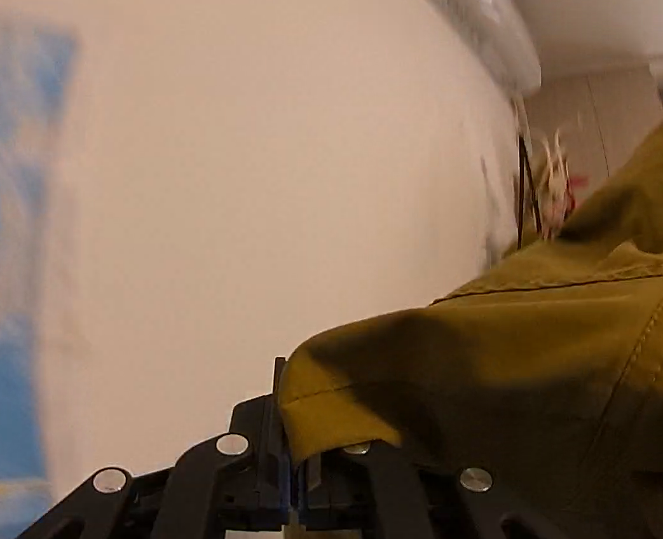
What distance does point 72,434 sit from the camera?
0.845 feet

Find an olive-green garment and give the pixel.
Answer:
(572, 352)

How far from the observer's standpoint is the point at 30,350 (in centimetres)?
23.8

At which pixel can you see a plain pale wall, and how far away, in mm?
[255, 117], 430 mm

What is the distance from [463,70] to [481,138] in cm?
20.9

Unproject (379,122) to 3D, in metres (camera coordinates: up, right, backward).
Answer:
(0.245, 0.084, -0.628)

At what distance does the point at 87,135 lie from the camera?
0.282 meters

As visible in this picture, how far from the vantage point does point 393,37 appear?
69.5cm

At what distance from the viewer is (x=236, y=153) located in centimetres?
41.3

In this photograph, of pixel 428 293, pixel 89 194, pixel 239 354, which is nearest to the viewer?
pixel 89 194

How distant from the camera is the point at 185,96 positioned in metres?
0.356

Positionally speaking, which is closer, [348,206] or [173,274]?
[173,274]

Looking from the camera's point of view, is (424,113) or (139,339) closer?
(139,339)

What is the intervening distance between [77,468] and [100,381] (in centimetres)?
8.5

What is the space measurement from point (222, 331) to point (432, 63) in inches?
31.35

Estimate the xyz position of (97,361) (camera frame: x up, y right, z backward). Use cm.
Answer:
(-8.0, -19.7, -28.6)

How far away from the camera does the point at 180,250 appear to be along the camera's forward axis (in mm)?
361

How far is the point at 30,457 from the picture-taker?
0.222 m

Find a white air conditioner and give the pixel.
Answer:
[477, 2]

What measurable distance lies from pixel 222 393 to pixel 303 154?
0.308m
